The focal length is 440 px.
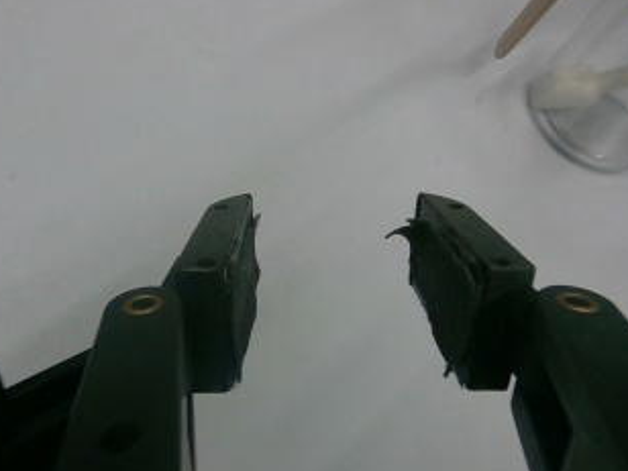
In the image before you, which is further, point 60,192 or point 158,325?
point 60,192

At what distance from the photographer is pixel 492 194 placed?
0.23 metres

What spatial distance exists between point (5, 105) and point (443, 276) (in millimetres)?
208

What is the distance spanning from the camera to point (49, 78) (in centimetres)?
20.7

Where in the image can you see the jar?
(616, 92)

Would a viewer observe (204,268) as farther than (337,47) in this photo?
No

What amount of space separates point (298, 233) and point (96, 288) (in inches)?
3.39

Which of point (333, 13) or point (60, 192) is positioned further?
point (333, 13)

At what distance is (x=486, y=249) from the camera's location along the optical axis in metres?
0.08

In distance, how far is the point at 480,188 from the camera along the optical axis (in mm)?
231

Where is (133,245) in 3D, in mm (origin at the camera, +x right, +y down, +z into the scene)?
(-75, 4, 182)

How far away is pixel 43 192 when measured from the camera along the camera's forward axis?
0.18 meters

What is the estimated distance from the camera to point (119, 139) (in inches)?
7.90

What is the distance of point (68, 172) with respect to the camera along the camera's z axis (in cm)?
18.9

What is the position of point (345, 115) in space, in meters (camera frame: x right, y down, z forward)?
(0.016, -0.063, 0.233)

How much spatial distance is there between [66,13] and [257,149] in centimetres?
12.5

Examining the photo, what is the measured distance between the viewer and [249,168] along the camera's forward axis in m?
0.21

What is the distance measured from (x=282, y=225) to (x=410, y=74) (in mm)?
125
